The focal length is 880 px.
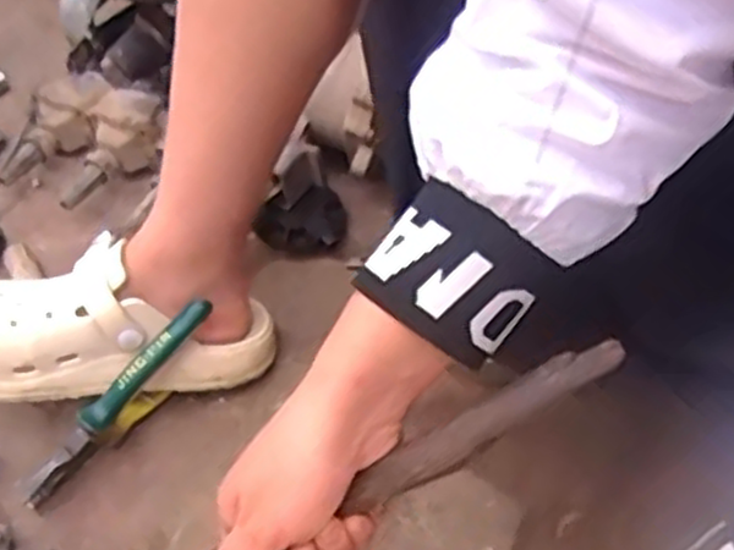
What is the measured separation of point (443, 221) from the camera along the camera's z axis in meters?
0.38

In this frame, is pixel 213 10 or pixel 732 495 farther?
pixel 732 495

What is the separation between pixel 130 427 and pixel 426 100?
38.5cm

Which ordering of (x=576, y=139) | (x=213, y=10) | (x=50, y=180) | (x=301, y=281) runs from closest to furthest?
(x=576, y=139) < (x=213, y=10) < (x=301, y=281) < (x=50, y=180)

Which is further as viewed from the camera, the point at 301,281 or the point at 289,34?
the point at 301,281

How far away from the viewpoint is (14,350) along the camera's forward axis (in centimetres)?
59.6

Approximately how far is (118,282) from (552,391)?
35.7 cm

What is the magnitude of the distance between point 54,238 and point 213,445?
0.28 metres

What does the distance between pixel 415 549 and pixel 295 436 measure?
0.27 metres

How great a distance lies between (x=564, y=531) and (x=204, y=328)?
11.61 inches

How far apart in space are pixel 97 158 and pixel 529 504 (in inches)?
19.10

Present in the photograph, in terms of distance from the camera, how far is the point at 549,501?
63.2 cm

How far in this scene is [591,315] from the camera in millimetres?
444

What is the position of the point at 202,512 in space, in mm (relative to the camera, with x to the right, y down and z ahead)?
(-116, 168, 616)

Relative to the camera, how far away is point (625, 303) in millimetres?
443

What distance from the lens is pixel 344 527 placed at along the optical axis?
39.7 centimetres

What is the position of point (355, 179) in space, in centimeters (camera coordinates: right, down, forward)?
(-1.1, -8.8, 81.1)

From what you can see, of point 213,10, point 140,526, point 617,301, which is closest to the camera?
point 617,301

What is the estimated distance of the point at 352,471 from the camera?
39.1 centimetres

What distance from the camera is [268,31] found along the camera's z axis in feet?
1.64

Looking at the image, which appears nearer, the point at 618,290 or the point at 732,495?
the point at 618,290

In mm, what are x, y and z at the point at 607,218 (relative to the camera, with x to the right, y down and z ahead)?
(104, -25, 387)

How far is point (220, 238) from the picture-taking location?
60.7 centimetres
